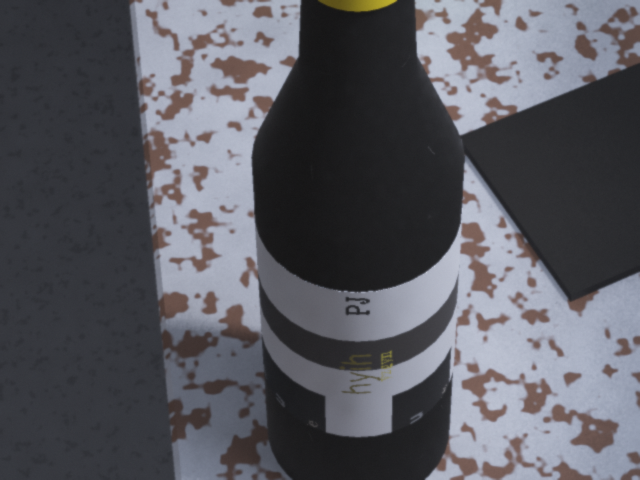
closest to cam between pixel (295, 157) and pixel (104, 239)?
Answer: Pixel (295, 157).
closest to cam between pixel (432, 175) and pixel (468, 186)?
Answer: Pixel (432, 175).
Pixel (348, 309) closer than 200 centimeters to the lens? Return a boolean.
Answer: True
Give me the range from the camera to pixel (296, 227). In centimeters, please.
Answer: 63.6 centimeters.
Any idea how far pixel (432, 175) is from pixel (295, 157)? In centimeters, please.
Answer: 3.8 centimeters.
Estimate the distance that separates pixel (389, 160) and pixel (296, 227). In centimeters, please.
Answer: 3.5 centimeters.
